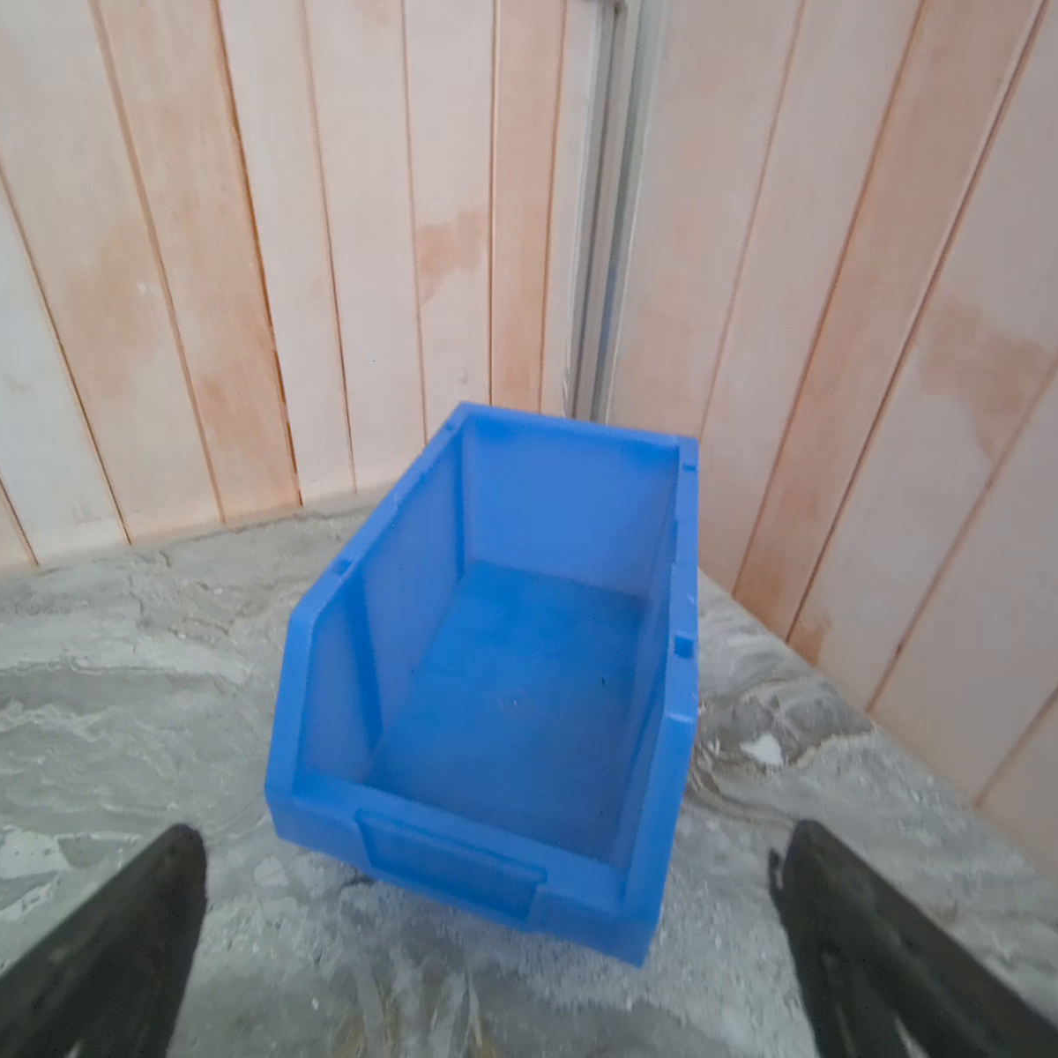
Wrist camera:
### Set the gripper width for the blue bin at (488, 721): how wide is it, in cm? A rough figure will do.
15

### Depth reading at the blue bin at (488, 721), in cm? A rough figure will do.
32

### What is the real-world size of the blue bin at (488, 721) at its longest, in cm? A rough figure will do.
24

